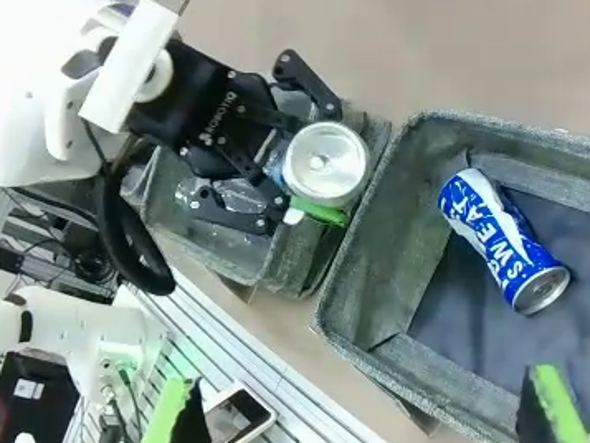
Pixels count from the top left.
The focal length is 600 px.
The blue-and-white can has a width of 4.5 cm.
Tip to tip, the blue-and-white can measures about 13.2 cm.
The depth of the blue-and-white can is 42.8 cm.
